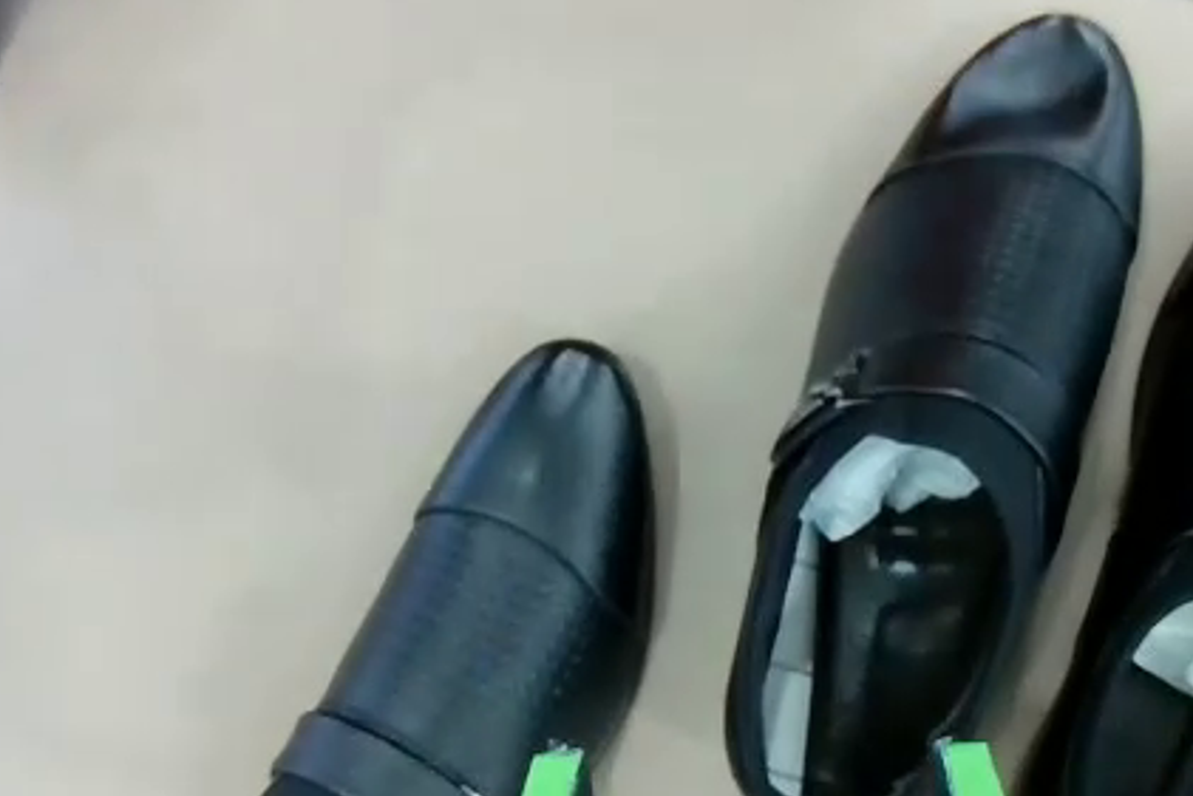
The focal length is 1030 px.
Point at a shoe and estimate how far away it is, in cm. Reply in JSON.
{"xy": [891, 468], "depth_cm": 26.4}
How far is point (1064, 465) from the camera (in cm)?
25.7
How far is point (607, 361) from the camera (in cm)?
32.8
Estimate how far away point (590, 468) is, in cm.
32.1
